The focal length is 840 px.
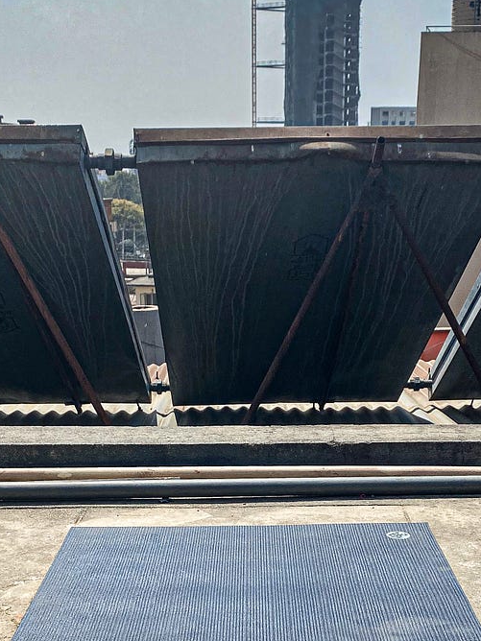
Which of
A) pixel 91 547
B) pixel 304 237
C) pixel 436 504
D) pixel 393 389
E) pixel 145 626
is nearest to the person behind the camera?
pixel 145 626

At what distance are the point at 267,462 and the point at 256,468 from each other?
1.25ft

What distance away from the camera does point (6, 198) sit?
6.62m

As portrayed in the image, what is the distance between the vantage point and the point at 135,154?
20.6 ft

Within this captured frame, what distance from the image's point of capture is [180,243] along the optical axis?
6827 millimetres

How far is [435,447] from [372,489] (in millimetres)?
870

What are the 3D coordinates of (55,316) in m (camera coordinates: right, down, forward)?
(-1.61, -0.02, 7.46)

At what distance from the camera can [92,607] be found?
3.40m

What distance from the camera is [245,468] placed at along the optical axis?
5.07 m

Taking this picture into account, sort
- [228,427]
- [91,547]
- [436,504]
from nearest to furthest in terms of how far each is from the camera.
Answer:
[91,547], [436,504], [228,427]

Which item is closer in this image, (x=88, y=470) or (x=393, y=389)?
(x=88, y=470)

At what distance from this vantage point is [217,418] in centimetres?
794

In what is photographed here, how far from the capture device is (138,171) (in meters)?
6.30

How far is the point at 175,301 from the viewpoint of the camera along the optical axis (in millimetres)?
7260

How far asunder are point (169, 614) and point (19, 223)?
4.19 metres

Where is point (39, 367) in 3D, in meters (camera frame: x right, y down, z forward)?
(-1.88, 0.45, 7.99)

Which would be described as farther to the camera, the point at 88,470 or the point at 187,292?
the point at 187,292

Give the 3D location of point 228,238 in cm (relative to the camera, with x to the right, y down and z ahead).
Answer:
(-9, -63, 682)

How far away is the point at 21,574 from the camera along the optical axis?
12.7ft

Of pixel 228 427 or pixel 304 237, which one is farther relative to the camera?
pixel 304 237

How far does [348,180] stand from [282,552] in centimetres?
349

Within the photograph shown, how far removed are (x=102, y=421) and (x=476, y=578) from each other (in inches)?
173

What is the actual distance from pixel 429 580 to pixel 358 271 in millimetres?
3829
